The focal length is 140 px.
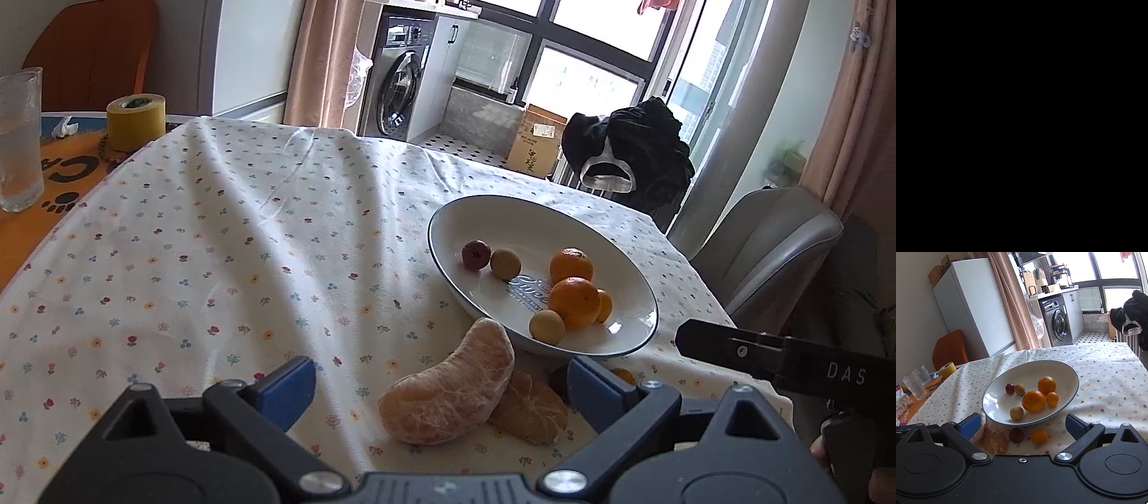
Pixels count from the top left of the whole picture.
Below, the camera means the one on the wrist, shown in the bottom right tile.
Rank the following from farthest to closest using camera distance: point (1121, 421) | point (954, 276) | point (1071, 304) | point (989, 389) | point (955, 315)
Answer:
1. point (1071, 304)
2. point (955, 315)
3. point (954, 276)
4. point (989, 389)
5. point (1121, 421)

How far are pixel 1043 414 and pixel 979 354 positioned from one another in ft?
3.46

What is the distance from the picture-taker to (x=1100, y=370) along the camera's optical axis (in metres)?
0.32

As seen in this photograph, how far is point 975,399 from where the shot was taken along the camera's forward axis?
1.297ft

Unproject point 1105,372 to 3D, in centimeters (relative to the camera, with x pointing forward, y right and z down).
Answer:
(31.0, 20.3, -1.5)

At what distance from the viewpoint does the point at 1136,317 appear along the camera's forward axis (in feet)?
2.41

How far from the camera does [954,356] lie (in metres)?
1.18

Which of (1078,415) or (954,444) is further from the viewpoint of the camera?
(1078,415)

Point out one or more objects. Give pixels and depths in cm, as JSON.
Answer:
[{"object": "small kumquat", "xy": [1039, 437], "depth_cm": 21.4}, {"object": "dark red fruit", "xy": [1016, 434], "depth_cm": 23.3}, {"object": "white oval bowl", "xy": [1033, 370], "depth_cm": 37.6}, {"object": "yellow tape roll", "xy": [948, 369], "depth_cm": 61.3}]

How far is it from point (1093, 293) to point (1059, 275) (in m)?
0.71

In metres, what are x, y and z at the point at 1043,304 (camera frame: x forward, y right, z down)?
(1.549, 0.249, -0.877)

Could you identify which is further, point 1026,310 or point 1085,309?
point 1085,309

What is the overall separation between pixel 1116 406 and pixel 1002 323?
117.9cm

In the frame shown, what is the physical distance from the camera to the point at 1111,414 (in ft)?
0.70

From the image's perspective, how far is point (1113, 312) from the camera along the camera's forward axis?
89.2 centimetres

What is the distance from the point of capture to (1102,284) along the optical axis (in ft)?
6.16

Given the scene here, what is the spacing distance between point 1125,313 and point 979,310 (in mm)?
1149

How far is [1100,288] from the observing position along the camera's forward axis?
77.26 inches
